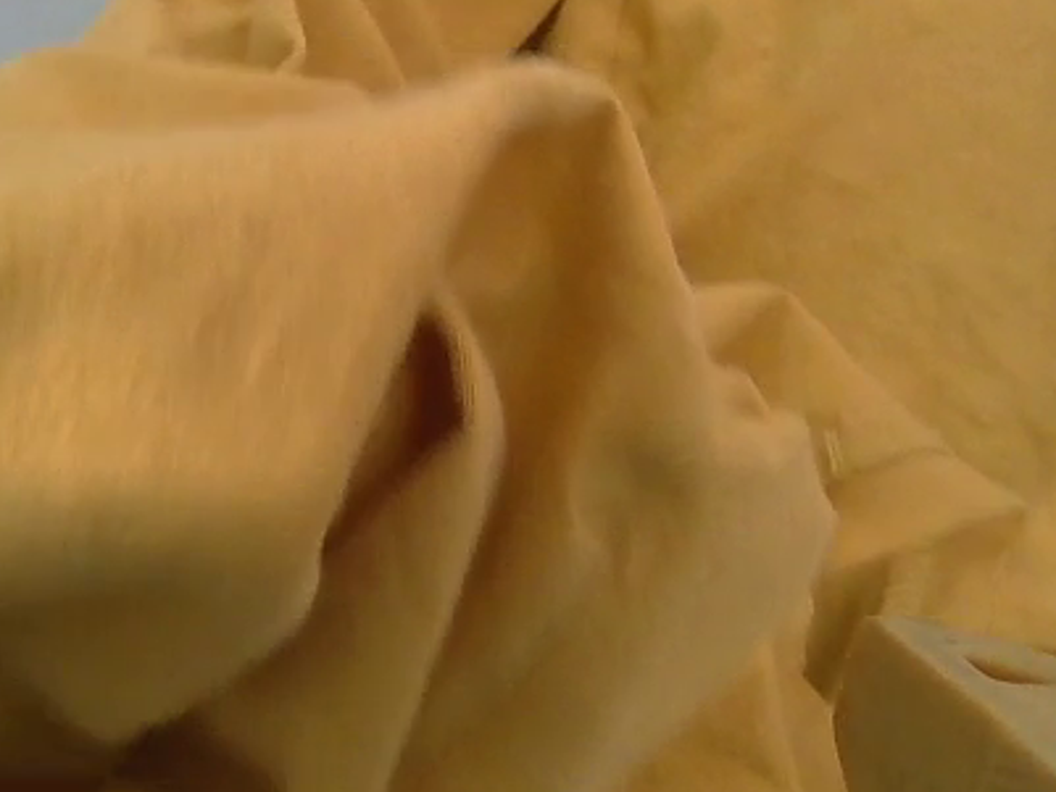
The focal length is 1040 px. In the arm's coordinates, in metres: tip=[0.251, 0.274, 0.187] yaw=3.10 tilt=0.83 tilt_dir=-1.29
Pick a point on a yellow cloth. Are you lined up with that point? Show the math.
Yellow cloth: at (256, 359)
Going straight down, the gripper lands at: (401, 667)
Offset right in the image ≈ 0.001 m
Offset up in the image ≈ 0.021 m
Image right, in the arm's axes = (cos(yaw), sin(yaw)) = (cos(3.10), sin(3.10)) = (-0.999, 0.042)
Image up, in the arm's axes = (-sin(yaw), cos(yaw)) = (-0.042, -0.999)
Move = offset right × image right + offset up × image up = 0.001 × (-0.999, 0.042) + 0.021 × (-0.042, -0.999) = (-0.002, -0.021) m
Target = tip + move = (0.251, 0.274) + (-0.002, -0.021) = (0.249, 0.253) m
Length of the move = √((-0.002)² + (-0.021)²) = 0.021 m
Lined up (within 0.02 m)? 0.021 ≥ 0.02, so no
